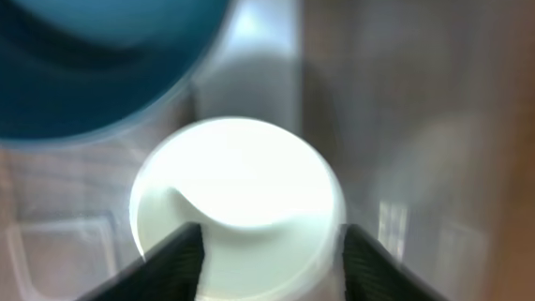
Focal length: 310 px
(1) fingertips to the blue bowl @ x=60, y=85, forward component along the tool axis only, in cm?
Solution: 8.7
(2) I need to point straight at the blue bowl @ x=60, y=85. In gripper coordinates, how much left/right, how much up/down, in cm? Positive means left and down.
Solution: +11.3, -2.9
